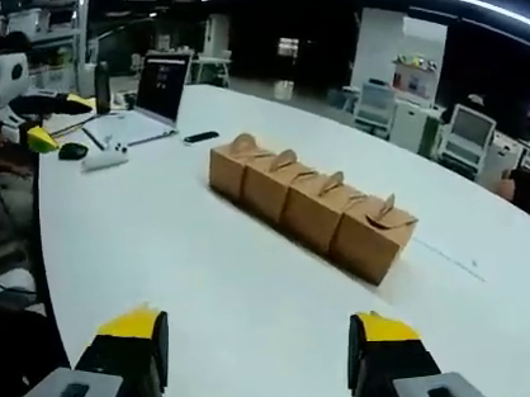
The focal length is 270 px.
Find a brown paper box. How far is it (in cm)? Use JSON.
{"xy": [270, 175], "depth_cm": 44.3}
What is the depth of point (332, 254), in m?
0.40
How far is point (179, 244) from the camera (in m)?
0.40
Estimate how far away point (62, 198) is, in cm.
45.5
